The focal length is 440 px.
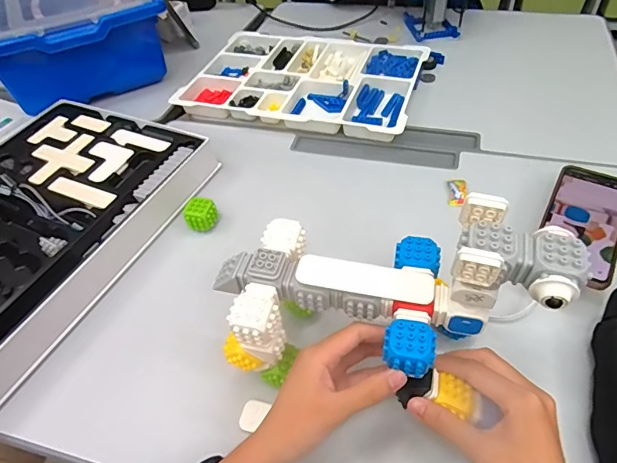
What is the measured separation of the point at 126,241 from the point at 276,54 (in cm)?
48.3

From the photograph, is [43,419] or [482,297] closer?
[482,297]

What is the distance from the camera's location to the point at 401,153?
2.102ft

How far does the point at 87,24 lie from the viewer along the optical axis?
2.250ft

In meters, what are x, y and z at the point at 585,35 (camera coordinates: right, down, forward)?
(0.513, -0.362, 0.803)

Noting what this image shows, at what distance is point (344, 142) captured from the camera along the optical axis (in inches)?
26.27

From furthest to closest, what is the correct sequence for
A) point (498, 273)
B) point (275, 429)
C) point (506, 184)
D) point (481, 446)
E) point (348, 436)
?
point (506, 184) > point (348, 436) > point (275, 429) > point (481, 446) > point (498, 273)

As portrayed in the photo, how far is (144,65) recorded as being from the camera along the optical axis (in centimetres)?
84.3

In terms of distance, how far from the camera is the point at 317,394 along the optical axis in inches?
12.80

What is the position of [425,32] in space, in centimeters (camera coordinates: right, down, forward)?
(22.8, -38.8, 85.3)

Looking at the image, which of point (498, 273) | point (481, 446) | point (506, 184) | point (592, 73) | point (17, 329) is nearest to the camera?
point (498, 273)

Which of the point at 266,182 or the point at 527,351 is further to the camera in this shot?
the point at 266,182

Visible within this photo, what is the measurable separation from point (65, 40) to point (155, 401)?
0.58 metres

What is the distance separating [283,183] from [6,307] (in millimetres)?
352

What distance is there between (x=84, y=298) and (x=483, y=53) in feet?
2.54

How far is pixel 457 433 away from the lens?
12.20 inches

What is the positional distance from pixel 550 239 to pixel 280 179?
412 millimetres

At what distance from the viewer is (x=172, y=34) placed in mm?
951

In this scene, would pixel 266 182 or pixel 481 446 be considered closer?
pixel 481 446

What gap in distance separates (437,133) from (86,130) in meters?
0.52

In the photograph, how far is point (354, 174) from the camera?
63.6 cm

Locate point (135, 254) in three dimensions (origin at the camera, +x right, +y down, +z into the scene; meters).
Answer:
(-0.210, 0.028, 0.540)

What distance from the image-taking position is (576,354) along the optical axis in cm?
42.1
